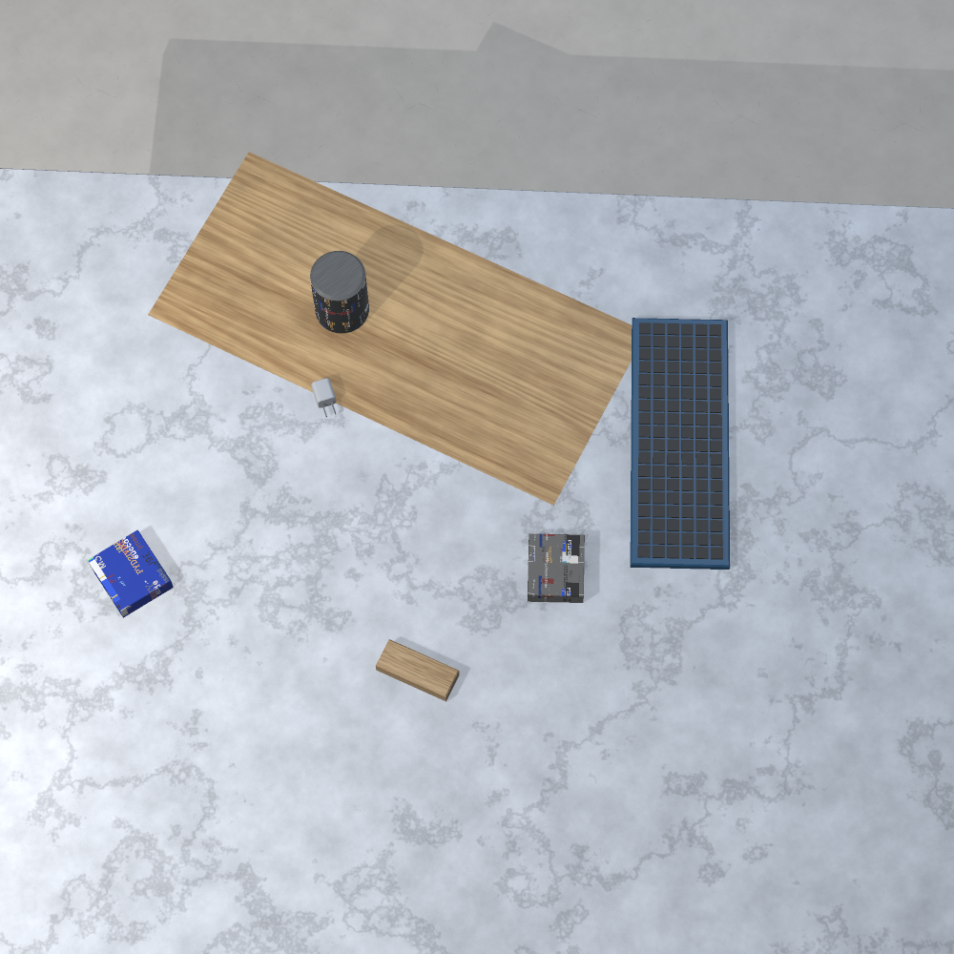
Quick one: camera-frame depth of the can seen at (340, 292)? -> Around 11.2 feet.
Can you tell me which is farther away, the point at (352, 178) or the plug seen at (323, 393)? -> The point at (352, 178) is the farther one.
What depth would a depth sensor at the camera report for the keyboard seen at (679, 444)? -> It's roughly 11.3 feet from the lens.
